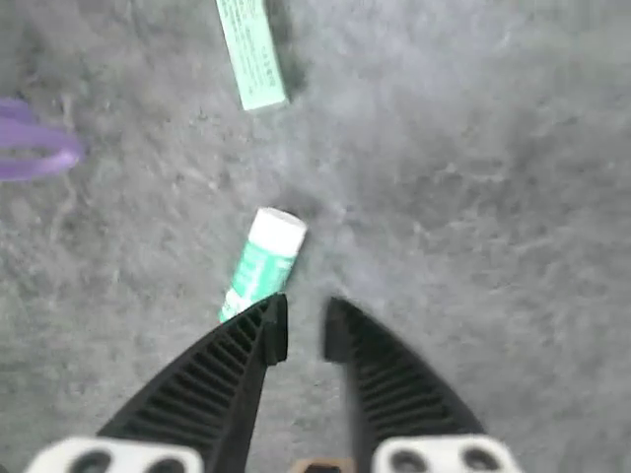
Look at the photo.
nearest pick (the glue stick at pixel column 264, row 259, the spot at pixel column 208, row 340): the spot at pixel column 208, row 340
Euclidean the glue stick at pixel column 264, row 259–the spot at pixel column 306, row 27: 9.1 centimeters
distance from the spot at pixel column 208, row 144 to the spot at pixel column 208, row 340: 9.9 centimeters
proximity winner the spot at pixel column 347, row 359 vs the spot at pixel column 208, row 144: the spot at pixel column 347, row 359
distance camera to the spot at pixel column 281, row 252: 17.0 centimeters
